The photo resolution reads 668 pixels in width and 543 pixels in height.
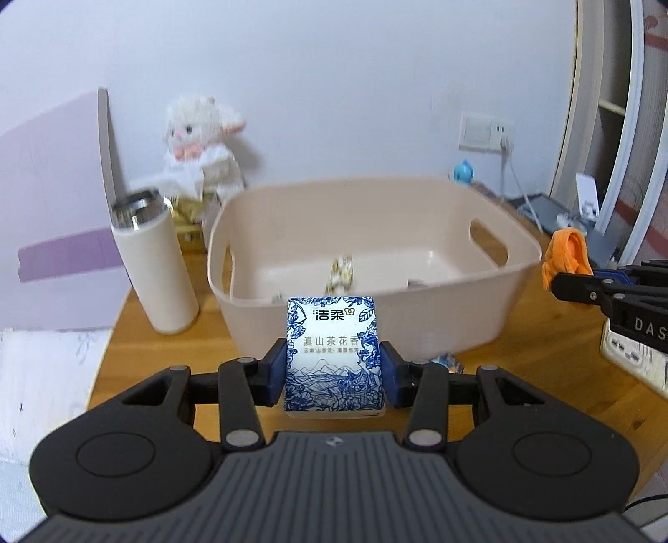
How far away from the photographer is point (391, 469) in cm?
5.1

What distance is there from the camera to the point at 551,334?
0.32 metres

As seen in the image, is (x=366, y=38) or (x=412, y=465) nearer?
(x=412, y=465)

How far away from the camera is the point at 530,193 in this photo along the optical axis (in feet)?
2.58

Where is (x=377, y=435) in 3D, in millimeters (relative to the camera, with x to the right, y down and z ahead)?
(9, 36, 61)

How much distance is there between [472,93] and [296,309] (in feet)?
2.32

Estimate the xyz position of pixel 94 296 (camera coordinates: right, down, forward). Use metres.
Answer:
(-0.561, 0.055, 0.566)

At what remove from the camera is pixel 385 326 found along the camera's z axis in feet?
0.73

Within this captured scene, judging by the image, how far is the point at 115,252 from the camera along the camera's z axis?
534mm

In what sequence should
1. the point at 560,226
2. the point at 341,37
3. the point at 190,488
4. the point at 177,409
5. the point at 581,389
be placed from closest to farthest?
the point at 190,488
the point at 177,409
the point at 581,389
the point at 341,37
the point at 560,226

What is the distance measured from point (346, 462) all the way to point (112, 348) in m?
0.36

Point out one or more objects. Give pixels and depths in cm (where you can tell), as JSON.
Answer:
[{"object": "orange cloth", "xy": [566, 255]}, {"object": "blue-and-white tissue pack", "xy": [333, 355], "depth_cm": 13.7}, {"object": "cream thermos", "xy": [153, 263], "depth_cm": 26.3}]

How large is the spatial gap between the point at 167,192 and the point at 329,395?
433 millimetres

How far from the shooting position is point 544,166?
2.415 ft

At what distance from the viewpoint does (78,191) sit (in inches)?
18.22

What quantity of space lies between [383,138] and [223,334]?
0.53 m

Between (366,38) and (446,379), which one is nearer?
(446,379)

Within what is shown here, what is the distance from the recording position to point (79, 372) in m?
0.51
